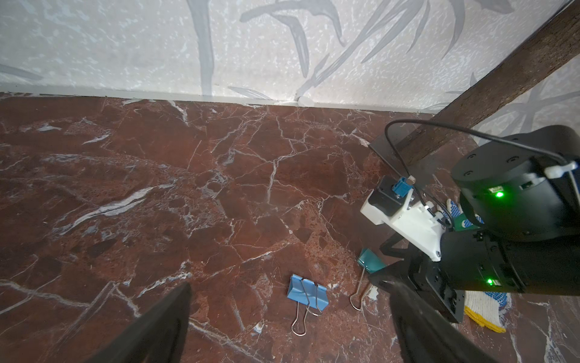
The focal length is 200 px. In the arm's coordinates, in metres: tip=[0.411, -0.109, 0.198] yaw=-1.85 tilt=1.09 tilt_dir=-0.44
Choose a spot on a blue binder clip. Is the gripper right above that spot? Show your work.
Blue binder clip: at (307, 292)
Where the gripper would land: (245, 316)
Gap right in the picture ≈ 0.074 m
Gap up in the picture ≈ 0.023 m
Picture right, in the arm's axes = (cos(yaw), sin(yaw)) = (cos(-1.85), sin(-1.85)) = (-0.276, -0.961)
Picture up, in the arm's axes = (-sin(yaw), cos(yaw)) = (0.961, -0.276)
Move = gap right · picture right + gap up · picture up = 0.074 · (-0.276, -0.961) + 0.023 · (0.961, -0.276) = (0.002, -0.077) m
Target = tip + move = (0.411, -0.109) + (0.002, -0.077) = (0.413, -0.186) m
Length of the move = √(0.002² + (-0.077)²) = 0.077 m
Lined up (within 0.02 m)? 0.077 ≥ 0.02, so no
